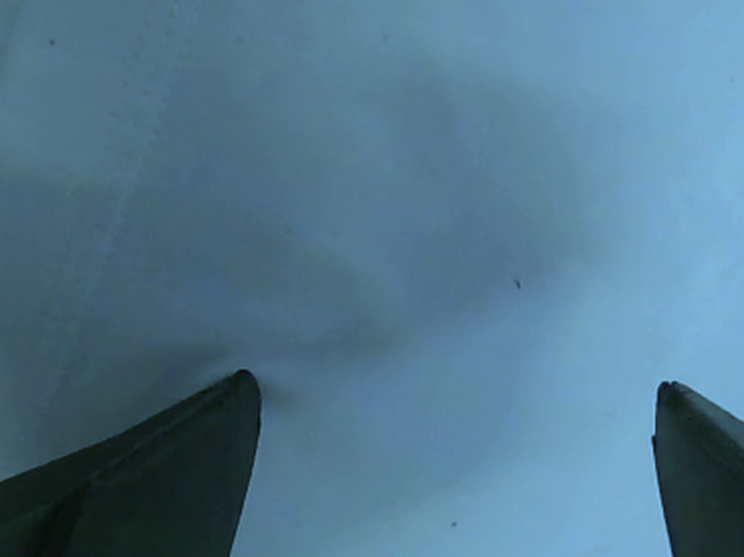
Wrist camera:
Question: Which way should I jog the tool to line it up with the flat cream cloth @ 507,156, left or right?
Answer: From what I can see, right.

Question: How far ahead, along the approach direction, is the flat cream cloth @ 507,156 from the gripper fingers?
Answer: About 4.6 centimetres, forward only.

